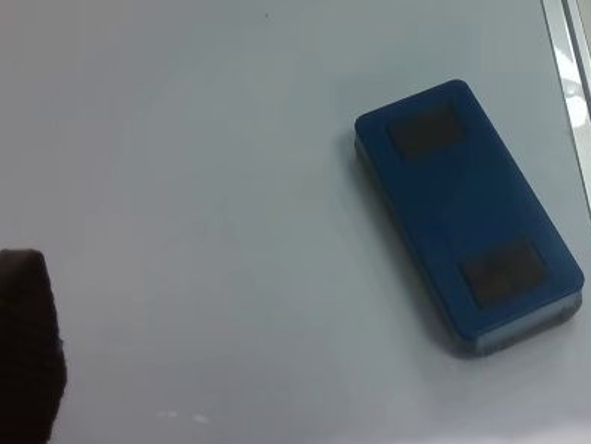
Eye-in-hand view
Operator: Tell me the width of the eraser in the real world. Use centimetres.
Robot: 5.7cm.
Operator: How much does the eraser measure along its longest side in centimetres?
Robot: 11.2cm.
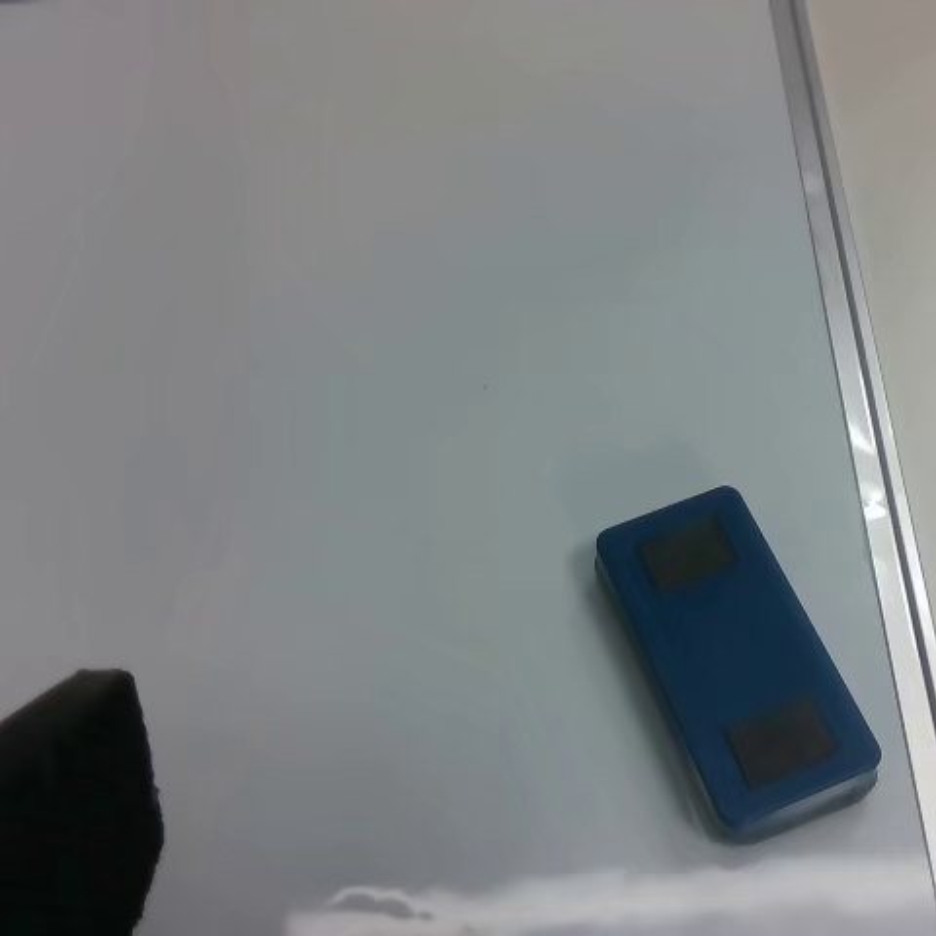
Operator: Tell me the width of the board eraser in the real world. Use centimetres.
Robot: 5.6cm.
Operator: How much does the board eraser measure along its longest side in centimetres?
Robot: 11.2cm.
